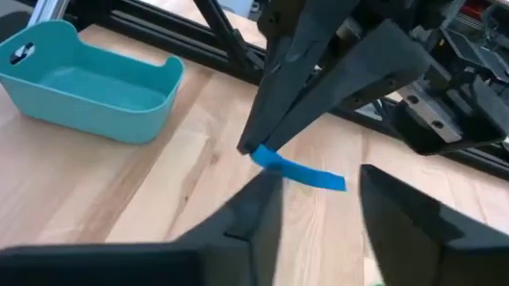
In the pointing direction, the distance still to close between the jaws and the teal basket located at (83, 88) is 0.241 m.
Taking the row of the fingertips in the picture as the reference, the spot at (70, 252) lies below it.
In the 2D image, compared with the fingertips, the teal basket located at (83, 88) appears higher.
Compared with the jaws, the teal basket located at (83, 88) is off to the left.
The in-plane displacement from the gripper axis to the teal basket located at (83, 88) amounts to 0.243 m to the left and 0.028 m down.
